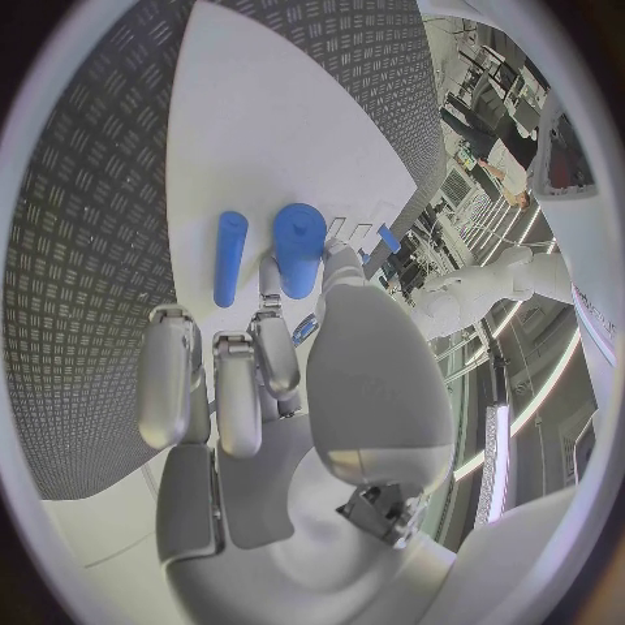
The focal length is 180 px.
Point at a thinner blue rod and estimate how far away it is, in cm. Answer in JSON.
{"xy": [231, 257], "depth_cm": 8.1}
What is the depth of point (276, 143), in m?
0.07
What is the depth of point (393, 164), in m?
0.16
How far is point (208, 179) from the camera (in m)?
0.06
